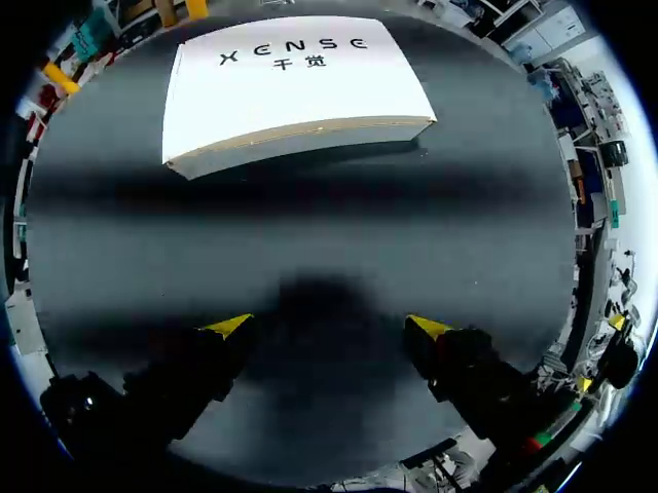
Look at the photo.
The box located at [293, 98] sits 4 in from the camera.
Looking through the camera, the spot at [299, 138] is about 5 in away.
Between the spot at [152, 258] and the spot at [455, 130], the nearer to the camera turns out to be the spot at [152, 258].
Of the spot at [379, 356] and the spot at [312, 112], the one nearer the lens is the spot at [312, 112].
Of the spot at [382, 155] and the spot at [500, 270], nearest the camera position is the spot at [382, 155].
